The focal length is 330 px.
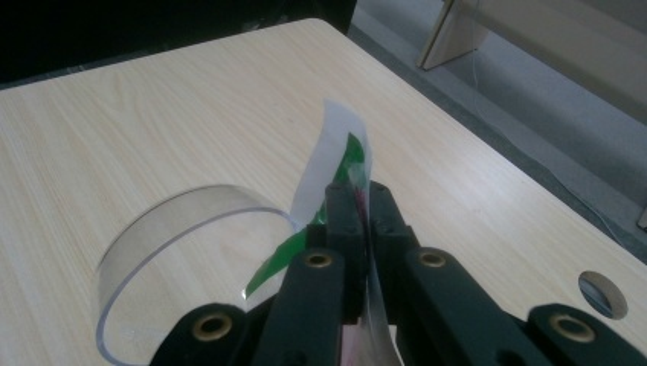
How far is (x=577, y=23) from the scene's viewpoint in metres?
1.233

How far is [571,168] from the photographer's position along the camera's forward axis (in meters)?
1.503

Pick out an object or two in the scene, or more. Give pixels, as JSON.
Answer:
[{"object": "clear round container", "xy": [164, 252]}, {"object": "thin green-and-clear wrapper strip", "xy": [345, 163]}]

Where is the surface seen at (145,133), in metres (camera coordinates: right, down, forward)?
(-0.186, -0.052, 0.348)

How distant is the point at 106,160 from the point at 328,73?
298 millimetres

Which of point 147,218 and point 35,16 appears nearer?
point 147,218

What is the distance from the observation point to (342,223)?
0.085 meters

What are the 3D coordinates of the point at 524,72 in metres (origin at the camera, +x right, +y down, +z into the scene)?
(1.192, -0.656, 1.951)

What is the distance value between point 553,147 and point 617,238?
482 mm

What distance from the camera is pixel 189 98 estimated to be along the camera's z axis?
391mm

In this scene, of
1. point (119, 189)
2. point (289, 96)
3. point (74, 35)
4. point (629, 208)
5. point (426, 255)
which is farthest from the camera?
point (629, 208)

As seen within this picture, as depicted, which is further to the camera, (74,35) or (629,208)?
(629,208)

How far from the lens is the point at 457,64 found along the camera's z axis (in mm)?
1850

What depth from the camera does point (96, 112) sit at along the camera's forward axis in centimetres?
35.1

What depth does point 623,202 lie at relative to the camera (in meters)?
1.436

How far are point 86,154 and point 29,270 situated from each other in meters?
0.117

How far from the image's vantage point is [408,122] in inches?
17.42

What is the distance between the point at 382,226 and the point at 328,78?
415 mm
